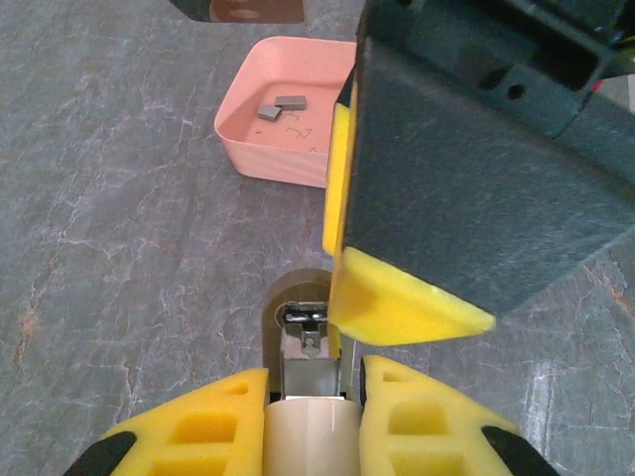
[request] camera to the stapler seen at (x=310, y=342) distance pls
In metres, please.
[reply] Around 0.095 metres.
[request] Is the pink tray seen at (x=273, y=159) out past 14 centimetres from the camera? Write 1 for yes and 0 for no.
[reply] 1
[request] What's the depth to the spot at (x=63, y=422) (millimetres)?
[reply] About 214 millimetres.
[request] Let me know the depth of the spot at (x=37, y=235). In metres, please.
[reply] Estimated at 0.282 metres.
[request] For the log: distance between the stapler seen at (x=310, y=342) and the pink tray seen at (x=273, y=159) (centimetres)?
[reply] That's roughly 19.8 centimetres.
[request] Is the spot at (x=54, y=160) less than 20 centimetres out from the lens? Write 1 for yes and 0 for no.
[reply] 0
